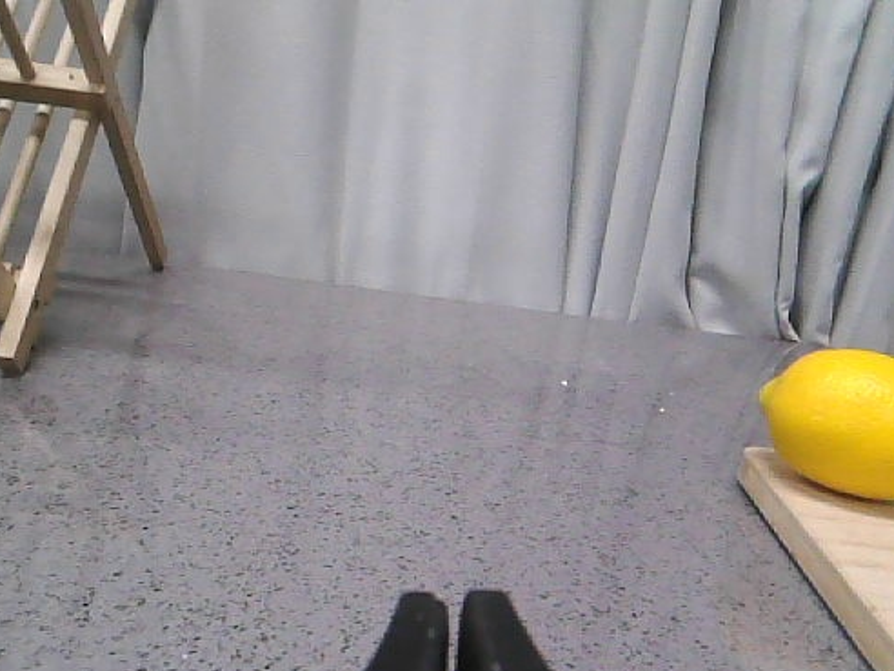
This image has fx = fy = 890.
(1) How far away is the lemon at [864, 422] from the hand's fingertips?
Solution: 31.1 cm.
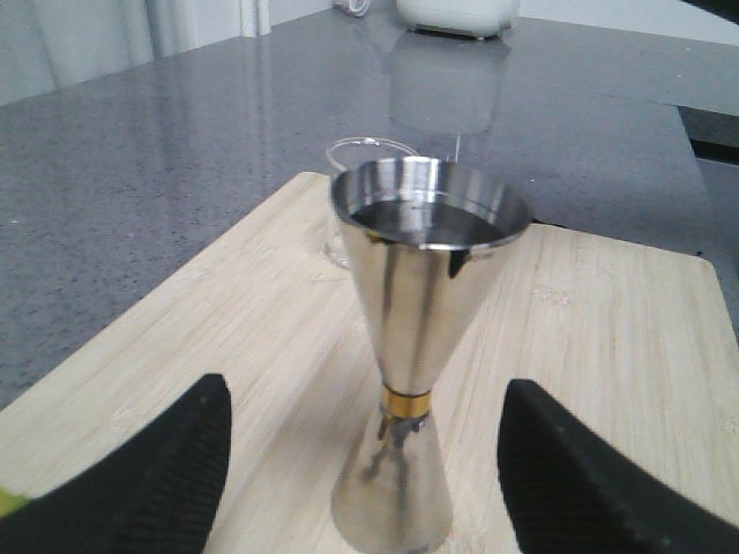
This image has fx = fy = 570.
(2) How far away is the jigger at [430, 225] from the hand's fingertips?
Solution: 5.2 cm.
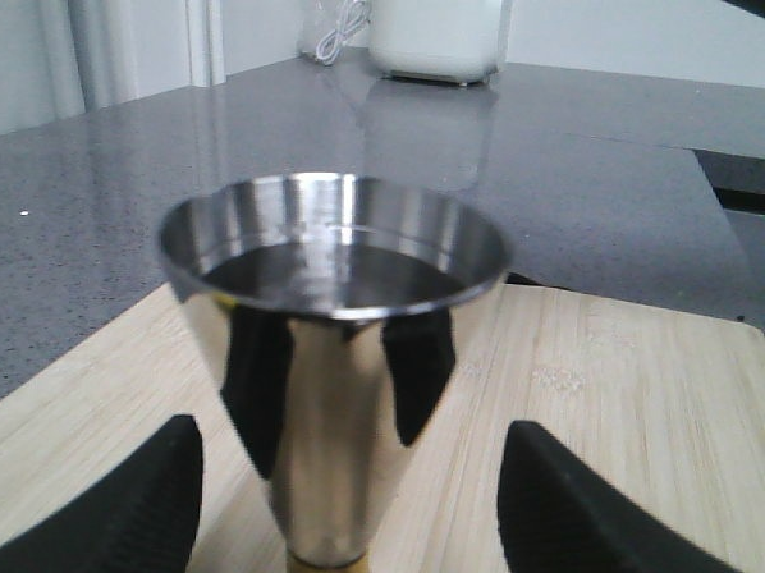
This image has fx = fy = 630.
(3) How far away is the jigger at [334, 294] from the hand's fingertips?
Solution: 3.8 cm.
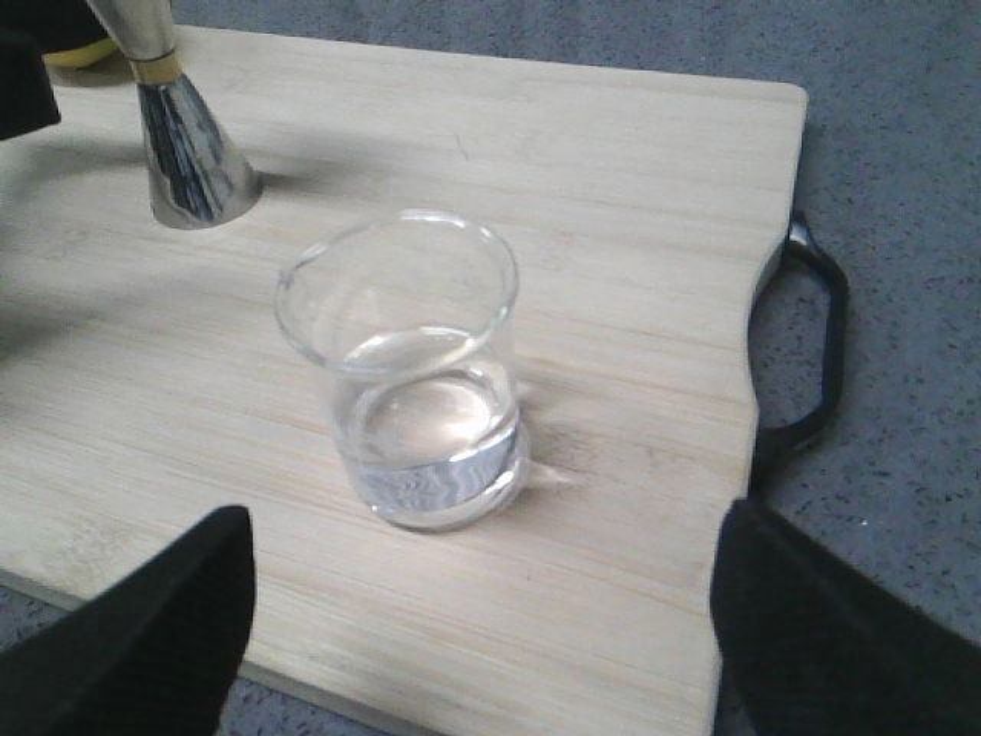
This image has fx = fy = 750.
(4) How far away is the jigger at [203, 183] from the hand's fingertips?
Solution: 20.2 cm.
